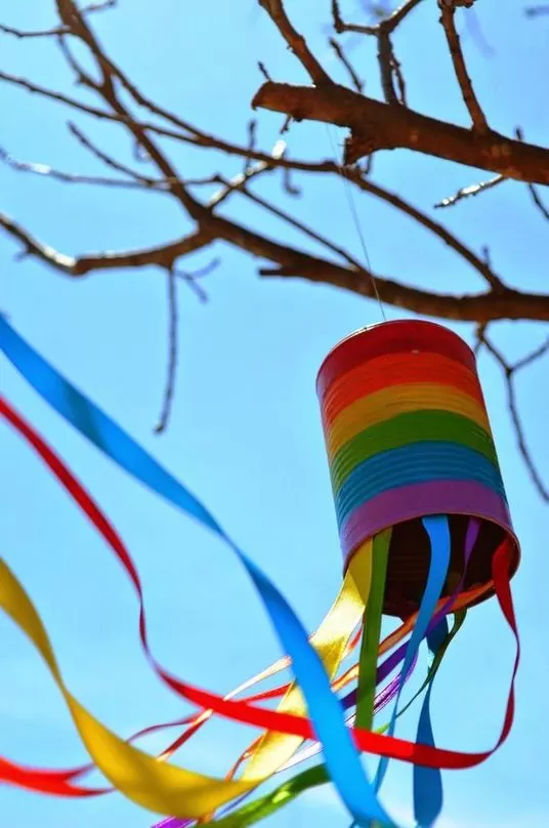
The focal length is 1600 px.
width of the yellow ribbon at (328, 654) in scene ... 16 millimetres
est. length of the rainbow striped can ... 131 millimetres
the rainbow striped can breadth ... 74 millimetres
